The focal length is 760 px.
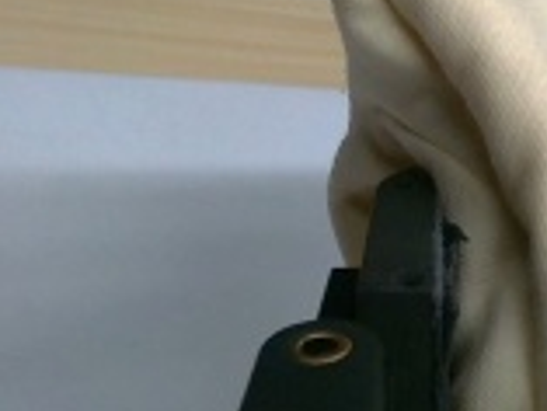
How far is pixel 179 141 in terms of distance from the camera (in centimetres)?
31.3

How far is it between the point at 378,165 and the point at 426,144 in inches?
0.54

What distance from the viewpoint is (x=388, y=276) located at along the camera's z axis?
78 mm

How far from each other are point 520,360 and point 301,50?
1.103ft

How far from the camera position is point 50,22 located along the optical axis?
0.358 m

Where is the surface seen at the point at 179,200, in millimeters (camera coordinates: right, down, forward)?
(-33, -2, 296)

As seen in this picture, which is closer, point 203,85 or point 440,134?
point 440,134

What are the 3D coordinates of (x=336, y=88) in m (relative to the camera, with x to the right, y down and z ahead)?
(0.034, -0.061, 0.398)

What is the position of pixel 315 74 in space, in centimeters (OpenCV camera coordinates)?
(2.3, -6.8, 40.0)

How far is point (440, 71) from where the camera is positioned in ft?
0.314

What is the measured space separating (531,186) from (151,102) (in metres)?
0.250

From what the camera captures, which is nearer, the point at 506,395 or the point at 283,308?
the point at 506,395

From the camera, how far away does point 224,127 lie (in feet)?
1.066

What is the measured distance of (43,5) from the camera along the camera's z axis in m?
0.363

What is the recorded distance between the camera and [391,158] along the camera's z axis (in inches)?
4.30

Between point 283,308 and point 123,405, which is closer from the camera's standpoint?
point 123,405

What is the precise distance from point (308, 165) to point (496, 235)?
0.785 ft

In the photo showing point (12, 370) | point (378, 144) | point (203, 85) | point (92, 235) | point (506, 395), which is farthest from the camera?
point (203, 85)

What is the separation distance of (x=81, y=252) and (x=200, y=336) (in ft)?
0.156

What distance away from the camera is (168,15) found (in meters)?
0.387

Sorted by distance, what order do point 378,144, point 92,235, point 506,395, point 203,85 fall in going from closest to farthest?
point 506,395
point 378,144
point 92,235
point 203,85

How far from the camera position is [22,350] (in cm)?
24.5

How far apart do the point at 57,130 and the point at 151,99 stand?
0.040 meters
